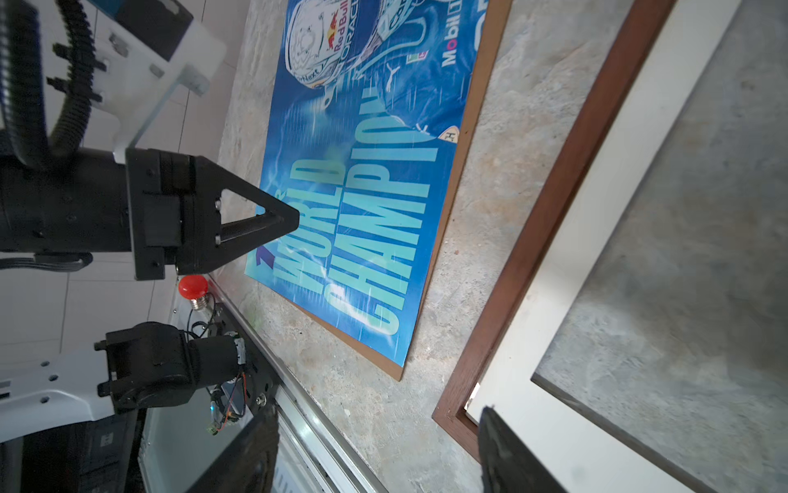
finger alignment to the brown backing board at 647,16 (millimeters; use signs: + is left and down): (-155, -135)
jaw tips to the brown backing board at 647,16 forward along the gripper's pointing direction (millimeters): 139
